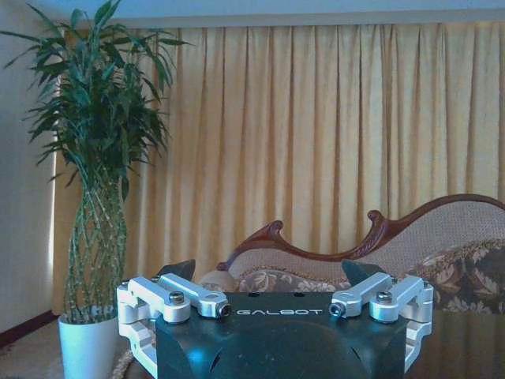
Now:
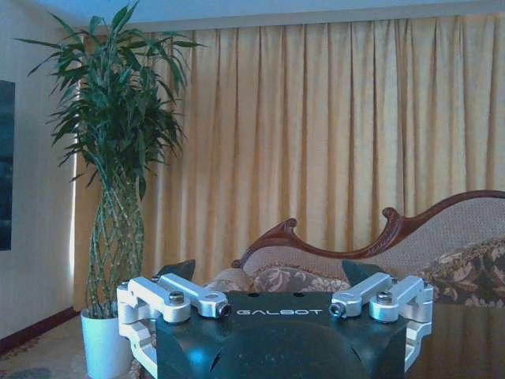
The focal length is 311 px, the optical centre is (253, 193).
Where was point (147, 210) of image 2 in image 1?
[130, 211]
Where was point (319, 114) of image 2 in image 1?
[306, 116]
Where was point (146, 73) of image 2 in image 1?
[130, 71]
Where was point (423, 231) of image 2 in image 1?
[407, 234]
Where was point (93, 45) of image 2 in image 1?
[74, 39]
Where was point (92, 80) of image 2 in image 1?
[73, 76]
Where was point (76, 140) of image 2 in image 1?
[55, 138]
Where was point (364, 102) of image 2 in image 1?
[350, 105]
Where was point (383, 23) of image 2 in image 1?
[369, 27]
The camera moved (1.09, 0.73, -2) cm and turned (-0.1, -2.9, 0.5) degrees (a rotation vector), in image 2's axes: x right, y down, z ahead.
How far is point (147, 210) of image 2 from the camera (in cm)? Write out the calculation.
Match in image 1: (130, 211)
Lens distortion: small
Without the rotation = (130, 211) rotated by (0.1, 2.9, -0.5) degrees = (148, 211)
Disparity in x = 148 − 147 = 1 px, too small to triangulate
Estimated depth ≈ 243.4 cm
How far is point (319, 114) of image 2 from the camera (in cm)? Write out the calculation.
Match in image 1: (306, 116)
Lens distortion: small
Without the rotation = (306, 116) rotated by (0.1, 2.9, -0.5) degrees = (322, 114)
Disparity in x = 322 − 319 = 3 px, too small to triangulate
Estimated depth ≈ 231.0 cm
